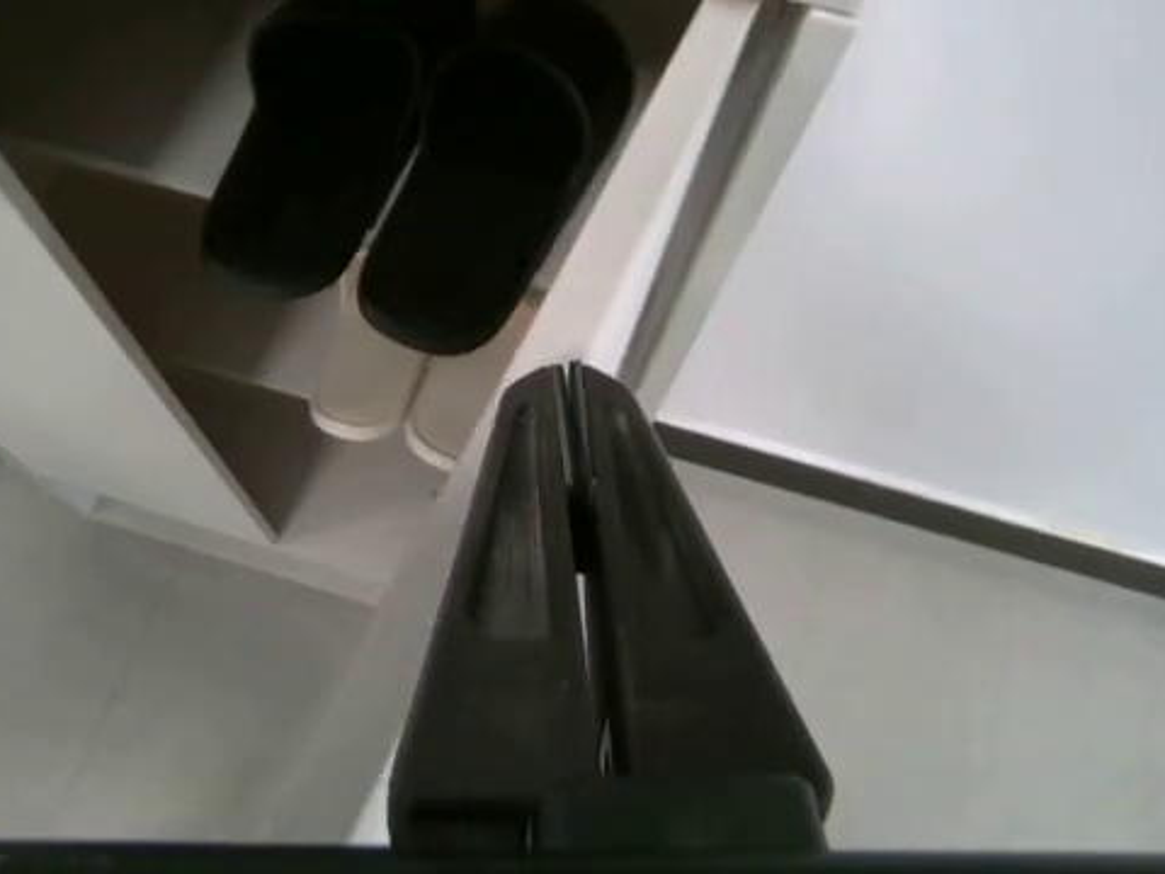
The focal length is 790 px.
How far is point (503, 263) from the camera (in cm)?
40.5
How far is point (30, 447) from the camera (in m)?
0.748
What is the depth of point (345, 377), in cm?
63.2
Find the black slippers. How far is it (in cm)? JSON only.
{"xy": [491, 183], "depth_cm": 41.6}
